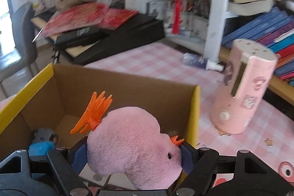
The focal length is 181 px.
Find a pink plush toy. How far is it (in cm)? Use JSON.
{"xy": [131, 146], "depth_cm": 10.4}
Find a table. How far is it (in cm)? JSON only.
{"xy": [157, 62], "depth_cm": 50.6}
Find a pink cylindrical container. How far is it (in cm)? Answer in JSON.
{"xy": [244, 91], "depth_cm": 24.0}
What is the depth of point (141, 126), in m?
0.111
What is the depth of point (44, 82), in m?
0.263
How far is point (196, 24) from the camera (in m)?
0.630
